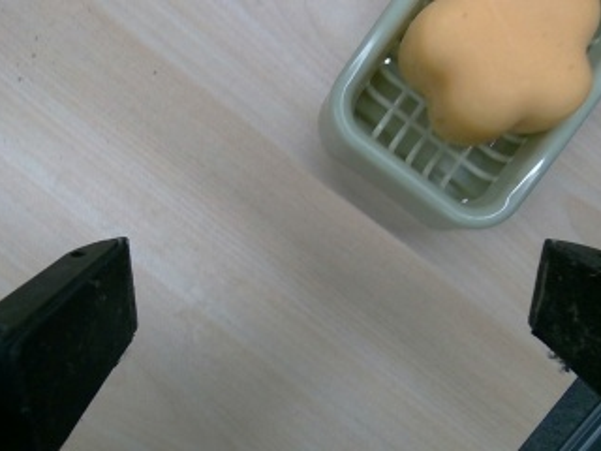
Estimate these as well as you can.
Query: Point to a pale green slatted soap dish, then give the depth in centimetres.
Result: [425, 183], 15.7 centimeters
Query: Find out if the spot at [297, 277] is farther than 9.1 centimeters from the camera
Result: yes
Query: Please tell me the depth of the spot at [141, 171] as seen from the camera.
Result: ~18.9 centimeters
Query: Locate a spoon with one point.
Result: no spoon in view
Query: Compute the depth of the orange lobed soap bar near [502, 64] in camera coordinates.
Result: ~13.4 centimeters
